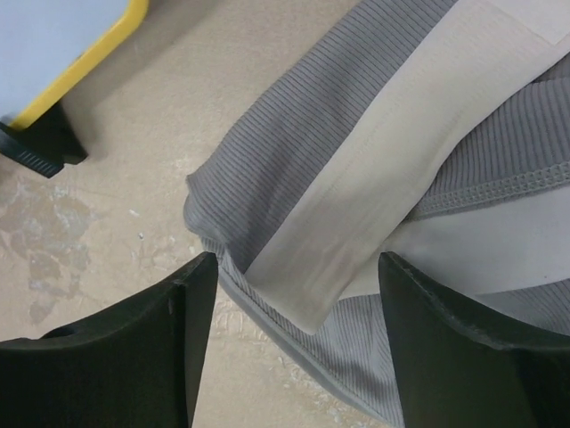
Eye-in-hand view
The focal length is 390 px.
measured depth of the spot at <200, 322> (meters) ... 0.120
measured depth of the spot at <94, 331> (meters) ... 0.074
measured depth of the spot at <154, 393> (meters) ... 0.084
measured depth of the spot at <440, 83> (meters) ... 0.115
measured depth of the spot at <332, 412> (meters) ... 0.196
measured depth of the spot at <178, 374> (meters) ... 0.099
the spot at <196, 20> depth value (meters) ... 0.158
